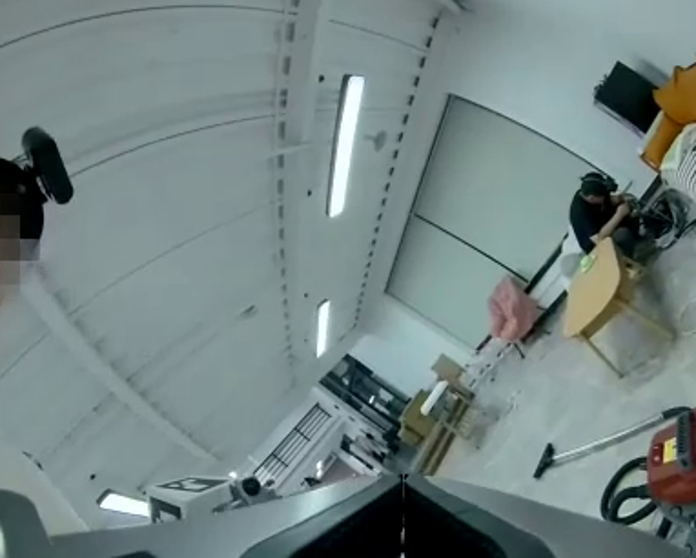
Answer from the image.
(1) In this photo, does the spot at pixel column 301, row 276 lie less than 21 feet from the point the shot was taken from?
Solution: yes
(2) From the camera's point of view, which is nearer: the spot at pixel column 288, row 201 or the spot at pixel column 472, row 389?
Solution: spot at pixel column 288, row 201
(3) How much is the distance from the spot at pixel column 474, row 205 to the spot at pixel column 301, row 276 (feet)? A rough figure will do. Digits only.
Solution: 8
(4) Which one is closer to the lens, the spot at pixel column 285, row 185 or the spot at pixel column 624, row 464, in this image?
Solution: spot at pixel column 624, row 464
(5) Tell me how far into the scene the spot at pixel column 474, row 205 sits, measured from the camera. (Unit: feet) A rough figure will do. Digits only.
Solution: 12
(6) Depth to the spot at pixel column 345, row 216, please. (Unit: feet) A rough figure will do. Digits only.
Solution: 12
